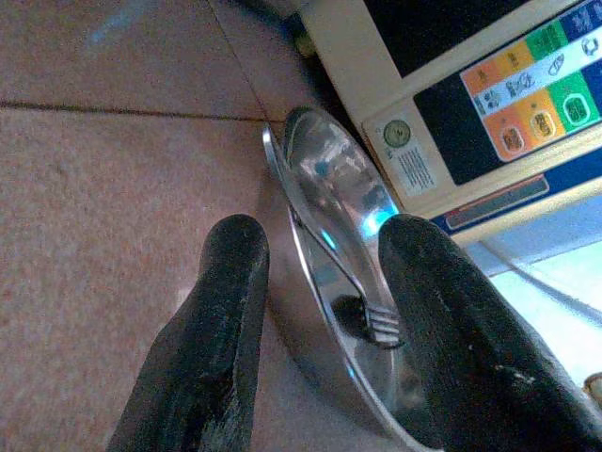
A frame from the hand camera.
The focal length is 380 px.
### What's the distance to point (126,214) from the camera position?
About 105 millimeters.

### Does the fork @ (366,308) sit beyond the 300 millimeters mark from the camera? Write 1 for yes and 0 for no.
0

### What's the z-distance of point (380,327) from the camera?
About 203 millimeters.

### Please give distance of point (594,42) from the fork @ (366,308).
About 207 millimeters.

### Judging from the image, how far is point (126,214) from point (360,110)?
About 207 millimeters.

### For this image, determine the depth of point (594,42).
About 219 millimeters.

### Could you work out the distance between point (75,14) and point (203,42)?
About 68 millimeters.

